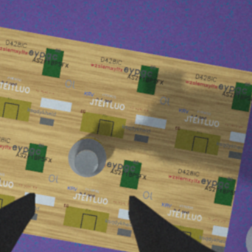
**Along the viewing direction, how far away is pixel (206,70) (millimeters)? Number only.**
377

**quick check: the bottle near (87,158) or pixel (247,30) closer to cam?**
bottle near (87,158)

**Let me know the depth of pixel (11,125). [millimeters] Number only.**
307

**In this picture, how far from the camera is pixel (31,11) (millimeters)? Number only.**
316

